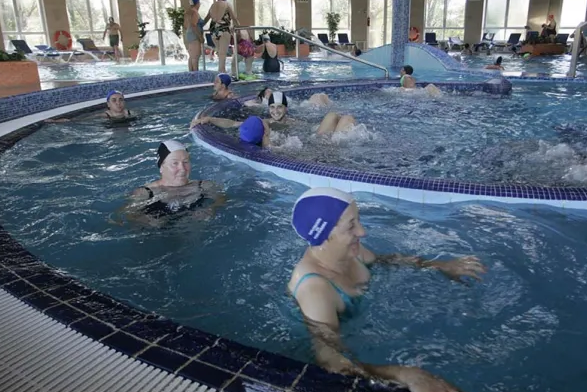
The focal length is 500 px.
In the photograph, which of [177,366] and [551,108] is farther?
[551,108]

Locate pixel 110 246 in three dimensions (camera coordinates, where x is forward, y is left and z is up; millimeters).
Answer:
(3369, 1209, -334)

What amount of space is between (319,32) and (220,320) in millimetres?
22626

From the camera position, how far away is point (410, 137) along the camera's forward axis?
613 cm

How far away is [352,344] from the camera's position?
7.36 feet

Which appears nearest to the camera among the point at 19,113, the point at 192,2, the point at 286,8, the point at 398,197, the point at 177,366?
the point at 177,366

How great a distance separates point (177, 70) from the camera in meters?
12.9

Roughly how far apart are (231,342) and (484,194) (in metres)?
2.49

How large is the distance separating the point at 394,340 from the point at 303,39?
25.7ft

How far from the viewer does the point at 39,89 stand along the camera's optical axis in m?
8.69

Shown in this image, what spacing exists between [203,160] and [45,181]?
1506 mm

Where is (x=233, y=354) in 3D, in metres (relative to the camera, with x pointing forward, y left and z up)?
(1.95, 0.23, -0.61)

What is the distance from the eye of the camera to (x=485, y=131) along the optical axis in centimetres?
639

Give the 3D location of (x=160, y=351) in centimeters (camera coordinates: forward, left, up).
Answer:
(197, 51, -60)

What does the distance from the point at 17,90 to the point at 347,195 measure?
8.29 meters

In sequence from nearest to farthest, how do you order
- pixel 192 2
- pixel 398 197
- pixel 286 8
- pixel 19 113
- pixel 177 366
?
1. pixel 177 366
2. pixel 398 197
3. pixel 19 113
4. pixel 192 2
5. pixel 286 8

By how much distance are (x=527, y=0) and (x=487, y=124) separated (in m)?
18.1

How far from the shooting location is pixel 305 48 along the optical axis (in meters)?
18.8

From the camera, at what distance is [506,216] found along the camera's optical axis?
360 centimetres

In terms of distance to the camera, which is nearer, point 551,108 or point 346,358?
point 346,358

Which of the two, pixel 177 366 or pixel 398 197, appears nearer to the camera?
pixel 177 366

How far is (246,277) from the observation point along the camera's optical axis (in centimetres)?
296

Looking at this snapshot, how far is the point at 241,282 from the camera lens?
9.56ft
